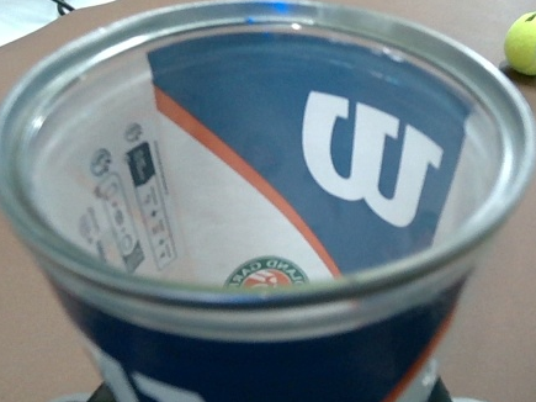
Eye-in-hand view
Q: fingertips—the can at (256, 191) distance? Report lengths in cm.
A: 6.6 cm.
